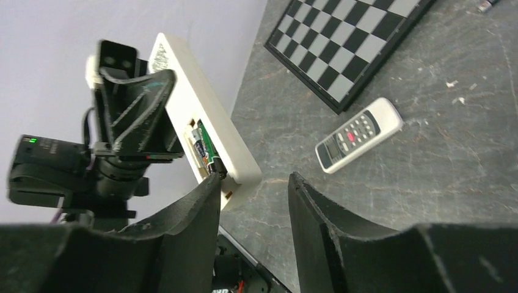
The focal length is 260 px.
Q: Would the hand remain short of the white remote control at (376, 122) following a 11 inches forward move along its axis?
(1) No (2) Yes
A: 1
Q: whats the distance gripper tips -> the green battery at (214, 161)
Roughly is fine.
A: 1 inch
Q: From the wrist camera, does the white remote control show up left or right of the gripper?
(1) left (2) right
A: 2
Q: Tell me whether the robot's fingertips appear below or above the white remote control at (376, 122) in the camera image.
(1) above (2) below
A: 2
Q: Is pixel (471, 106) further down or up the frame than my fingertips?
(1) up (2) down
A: 1
